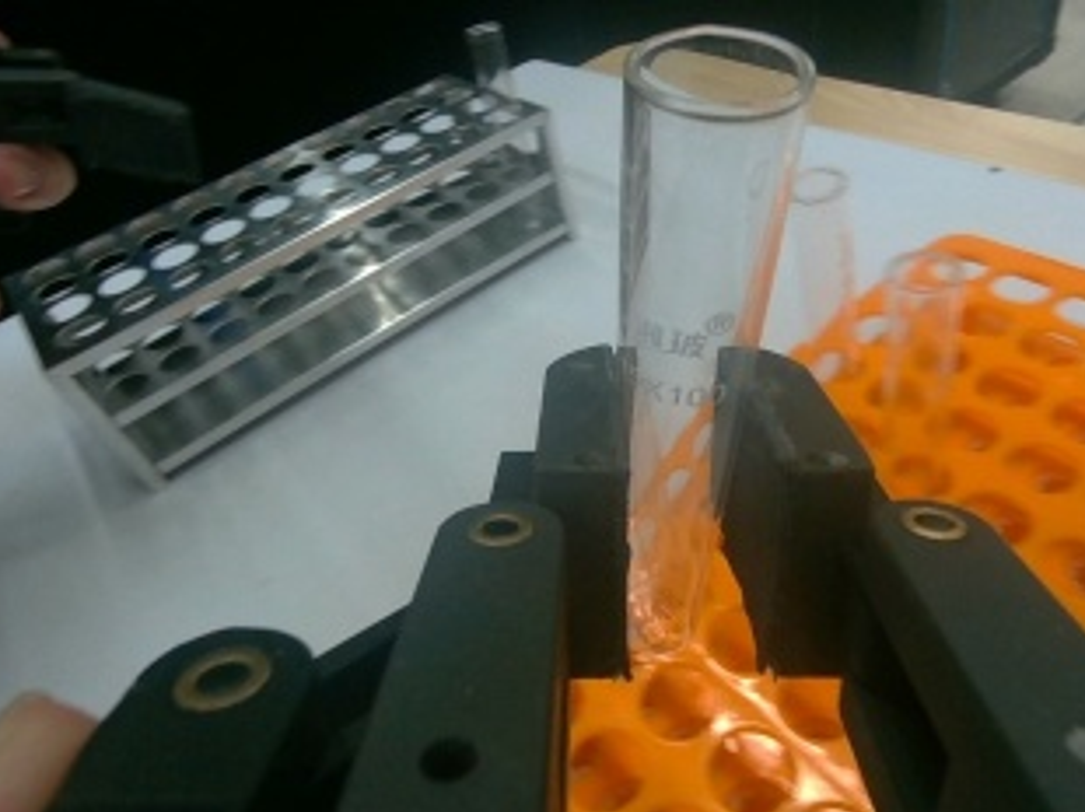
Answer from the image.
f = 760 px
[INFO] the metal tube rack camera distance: 32.2 cm.
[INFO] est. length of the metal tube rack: 23.9 cm.
